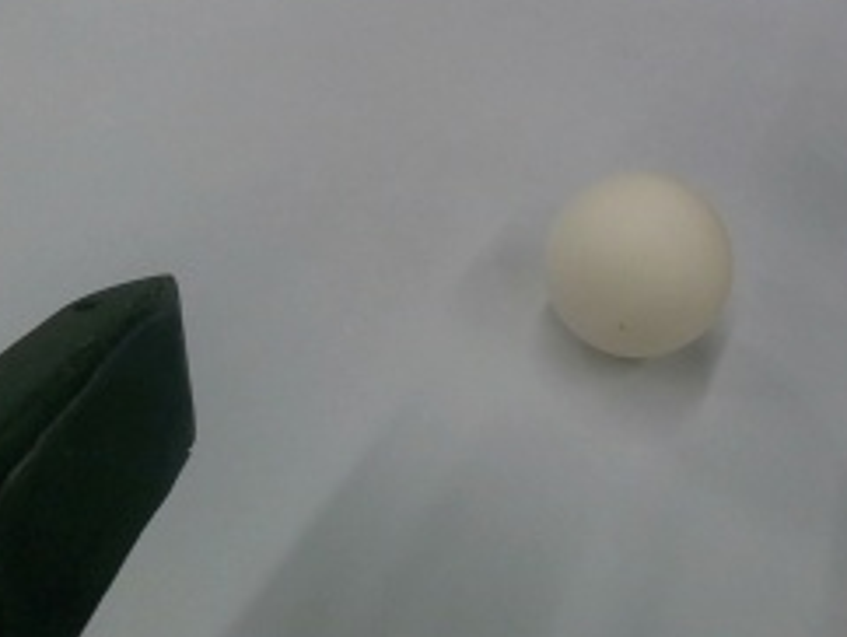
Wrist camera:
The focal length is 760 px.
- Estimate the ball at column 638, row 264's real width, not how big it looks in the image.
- 3.8 centimetres
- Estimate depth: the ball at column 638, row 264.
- 15.3 centimetres
